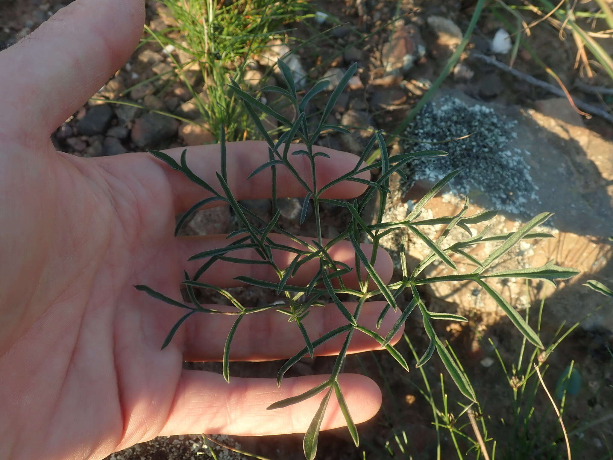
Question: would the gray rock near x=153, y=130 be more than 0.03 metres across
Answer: no

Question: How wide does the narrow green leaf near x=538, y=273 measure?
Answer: approximately 0.004 metres

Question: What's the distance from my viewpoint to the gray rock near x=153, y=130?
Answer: approximately 0.301 metres

